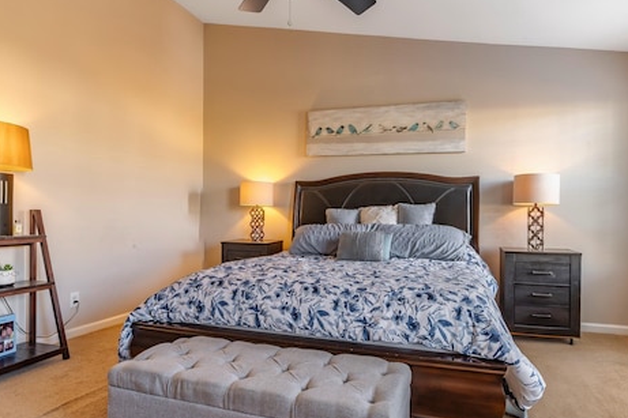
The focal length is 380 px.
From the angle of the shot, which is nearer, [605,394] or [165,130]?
[605,394]

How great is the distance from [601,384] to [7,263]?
420 centimetres

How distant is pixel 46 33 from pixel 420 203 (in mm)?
3452

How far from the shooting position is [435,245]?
3055 mm

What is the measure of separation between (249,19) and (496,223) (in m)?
3.47

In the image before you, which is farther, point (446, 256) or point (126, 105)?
point (126, 105)

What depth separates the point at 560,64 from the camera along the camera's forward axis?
11.6 ft

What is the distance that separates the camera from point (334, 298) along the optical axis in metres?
1.92

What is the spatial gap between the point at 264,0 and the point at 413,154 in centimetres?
204

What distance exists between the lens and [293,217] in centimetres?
427

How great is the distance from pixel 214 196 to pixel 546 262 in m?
3.64

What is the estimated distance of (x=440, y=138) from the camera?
388 centimetres

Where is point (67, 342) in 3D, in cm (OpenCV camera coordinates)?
(-193, 106, 312)

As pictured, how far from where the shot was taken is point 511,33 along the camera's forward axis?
3.48 metres

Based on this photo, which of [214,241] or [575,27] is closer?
[575,27]

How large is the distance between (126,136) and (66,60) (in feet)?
2.49

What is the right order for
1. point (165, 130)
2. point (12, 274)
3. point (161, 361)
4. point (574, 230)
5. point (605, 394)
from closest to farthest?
1. point (161, 361)
2. point (605, 394)
3. point (12, 274)
4. point (574, 230)
5. point (165, 130)

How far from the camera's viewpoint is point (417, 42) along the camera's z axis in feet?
13.1

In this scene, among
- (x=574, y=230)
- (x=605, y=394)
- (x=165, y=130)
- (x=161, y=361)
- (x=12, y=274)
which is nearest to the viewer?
(x=161, y=361)

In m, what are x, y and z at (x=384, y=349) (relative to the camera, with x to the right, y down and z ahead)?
(0.34, 0.67, 1.76)

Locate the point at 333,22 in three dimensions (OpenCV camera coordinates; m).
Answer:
(0.22, -1.93, 4.07)

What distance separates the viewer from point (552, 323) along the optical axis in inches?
120

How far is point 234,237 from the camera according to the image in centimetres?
466
